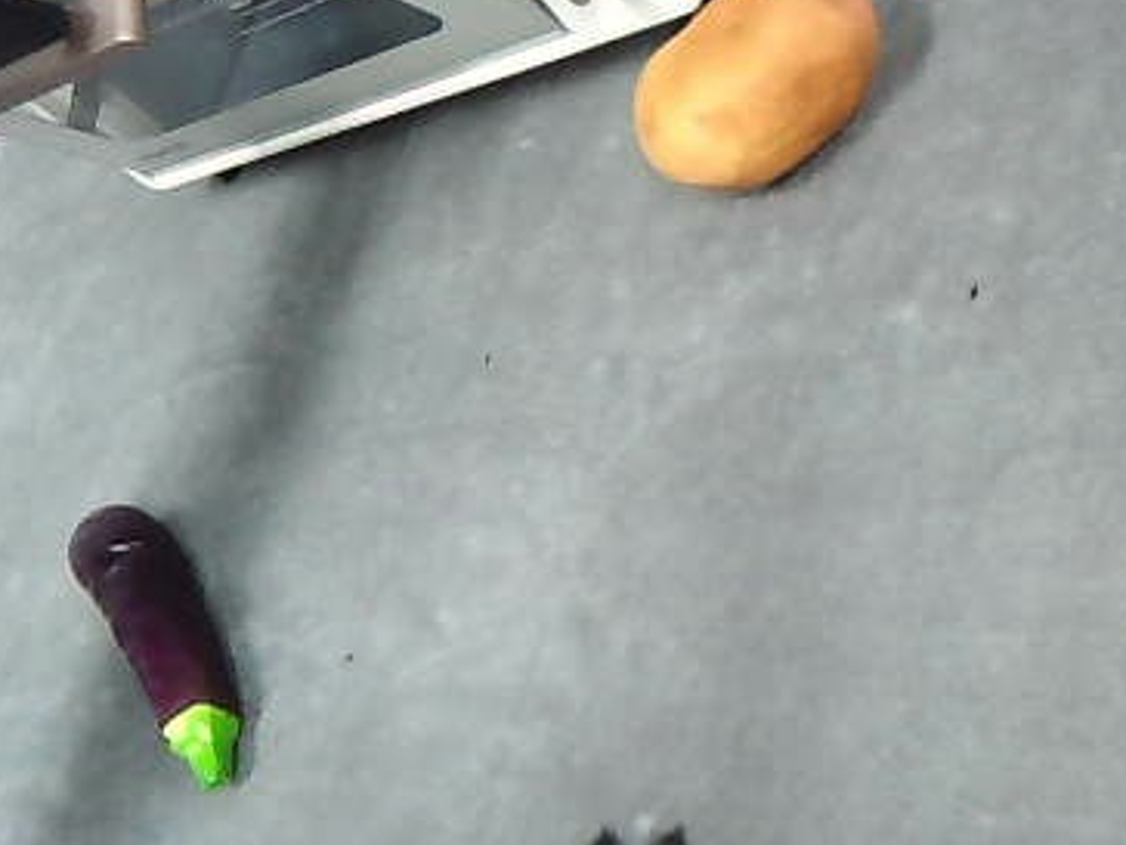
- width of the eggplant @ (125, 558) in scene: 3.8 centimetres
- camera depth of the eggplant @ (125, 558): 60.7 centimetres
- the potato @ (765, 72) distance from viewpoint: 47.8 centimetres
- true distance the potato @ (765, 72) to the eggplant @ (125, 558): 33.9 centimetres
